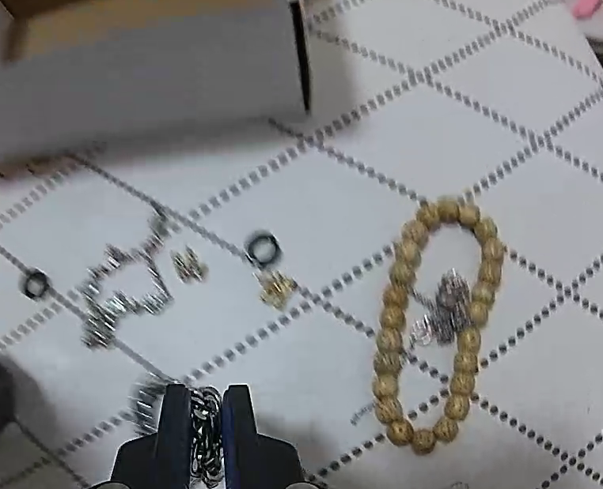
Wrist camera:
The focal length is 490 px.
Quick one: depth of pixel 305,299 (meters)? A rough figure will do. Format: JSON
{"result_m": 0.20}
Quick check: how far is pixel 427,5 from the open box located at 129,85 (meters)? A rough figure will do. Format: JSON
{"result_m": 0.17}
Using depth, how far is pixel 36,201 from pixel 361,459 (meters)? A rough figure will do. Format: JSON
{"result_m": 0.20}
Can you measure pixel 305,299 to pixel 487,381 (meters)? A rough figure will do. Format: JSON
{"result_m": 0.08}
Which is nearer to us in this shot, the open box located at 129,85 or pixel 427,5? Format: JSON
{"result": "open box located at 129,85"}
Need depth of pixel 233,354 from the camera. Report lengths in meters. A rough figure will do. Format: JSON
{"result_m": 0.19}
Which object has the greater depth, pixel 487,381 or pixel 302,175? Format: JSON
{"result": "pixel 302,175"}
